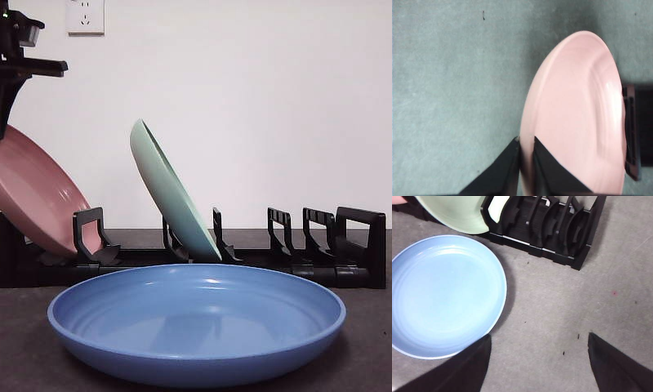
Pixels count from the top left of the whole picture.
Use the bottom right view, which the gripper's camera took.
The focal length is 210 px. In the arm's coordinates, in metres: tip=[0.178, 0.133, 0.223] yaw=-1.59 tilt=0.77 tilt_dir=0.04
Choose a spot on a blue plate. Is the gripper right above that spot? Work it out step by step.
Blue plate: pixel (441, 294)
Spot straight below the gripper: (545, 362)
Offset right in the picture ≈ -0.170 m
Offset up in the picture ≈ 0.104 m
Picture right, in the arm's axes = (cos(yaw), sin(yaw)) = (cos(-1.59), sin(-1.59)) = (-0.019, -1.000)
Picture up, in the arm's axes = (-sin(yaw), cos(yaw)) = (1.000, -0.019)
Move = offset right × picture right + offset up × picture up = -0.170 × (-0.019, -1.000) + 0.104 × (1.000, -0.019) = (0.107, 0.168) m
Goal = tip + move = (0.178, 0.133) + (0.107, 0.168) = (0.285, 0.301) m
Length of the move = √(0.107² + 0.168²) = 0.199 m
Lined up (within 0.02 m)? 0.199 ≥ 0.02, so no
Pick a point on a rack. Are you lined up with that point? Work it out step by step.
Rack: pixel (560, 224)
Spot straight below the gripper: (545, 362)
Offset right in the picture ≈ 0.023 m
Offset up in the picture ≈ 0.185 m
Picture right, in the arm's axes = (cos(yaw), sin(yaw)) = (cos(-1.59), sin(-1.59)) = (-0.019, -1.000)
Picture up, in the arm's axes = (-sin(yaw), cos(yaw)) = (1.000, -0.019)
Move = offset right × picture right + offset up × picture up = 0.023 × (-0.019, -1.000) + 0.185 × (1.000, -0.019) = (0.185, -0.027) m
Goal = tip + move = (0.178, 0.133) + (0.185, -0.027) = (0.363, 0.106) m
Length of the move = √(0.185² + (-0.027)²) = 0.187 m
Lined up (within 0.02 m)? 0.187 ≥ 0.02, so no
